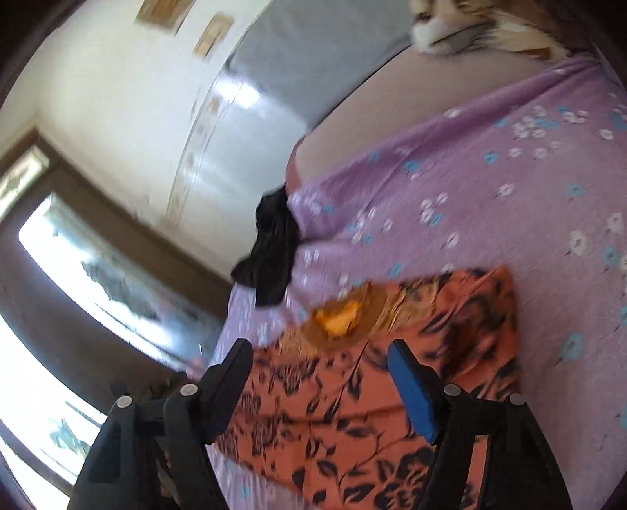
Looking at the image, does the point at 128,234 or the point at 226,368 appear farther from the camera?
the point at 128,234

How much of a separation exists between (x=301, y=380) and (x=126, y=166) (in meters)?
1.426

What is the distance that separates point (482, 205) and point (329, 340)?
285 mm

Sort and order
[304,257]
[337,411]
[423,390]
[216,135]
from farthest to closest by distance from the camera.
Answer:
1. [216,135]
2. [304,257]
3. [337,411]
4. [423,390]

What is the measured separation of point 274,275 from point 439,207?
440 millimetres

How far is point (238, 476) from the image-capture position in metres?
0.293

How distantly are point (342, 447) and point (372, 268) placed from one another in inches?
10.45

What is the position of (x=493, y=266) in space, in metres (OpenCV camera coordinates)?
(0.183, -0.010, 0.203)

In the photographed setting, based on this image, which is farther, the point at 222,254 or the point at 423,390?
the point at 222,254

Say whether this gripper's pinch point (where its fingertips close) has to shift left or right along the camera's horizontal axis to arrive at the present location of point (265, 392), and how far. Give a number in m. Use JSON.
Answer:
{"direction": "left", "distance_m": 0.080}

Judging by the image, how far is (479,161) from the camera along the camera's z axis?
278 millimetres

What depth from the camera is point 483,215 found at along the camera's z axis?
0.242m

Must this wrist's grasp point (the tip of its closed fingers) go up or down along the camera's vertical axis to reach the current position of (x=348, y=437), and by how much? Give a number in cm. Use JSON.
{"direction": "down", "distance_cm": 11.4}

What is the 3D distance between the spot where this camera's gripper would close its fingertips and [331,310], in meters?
0.249

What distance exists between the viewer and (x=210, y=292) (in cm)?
125.5

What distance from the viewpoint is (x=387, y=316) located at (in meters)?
0.281

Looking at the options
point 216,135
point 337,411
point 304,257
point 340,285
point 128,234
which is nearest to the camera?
point 337,411

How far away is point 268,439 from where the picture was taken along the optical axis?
9.85 inches

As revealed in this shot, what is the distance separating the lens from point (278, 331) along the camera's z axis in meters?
0.508

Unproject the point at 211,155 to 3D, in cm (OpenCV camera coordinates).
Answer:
(-42.9, -48.5, 81.9)

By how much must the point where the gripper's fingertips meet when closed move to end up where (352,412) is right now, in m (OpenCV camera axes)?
(0.032, 0.095, 0.077)

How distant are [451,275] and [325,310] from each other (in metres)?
0.211

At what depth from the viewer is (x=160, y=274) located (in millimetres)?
1092

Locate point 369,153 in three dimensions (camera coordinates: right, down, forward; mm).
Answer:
(97, -231, 405)

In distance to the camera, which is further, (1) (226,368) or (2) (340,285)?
(2) (340,285)

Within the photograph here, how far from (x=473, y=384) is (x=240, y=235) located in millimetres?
1188

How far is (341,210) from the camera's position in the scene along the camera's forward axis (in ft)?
1.707
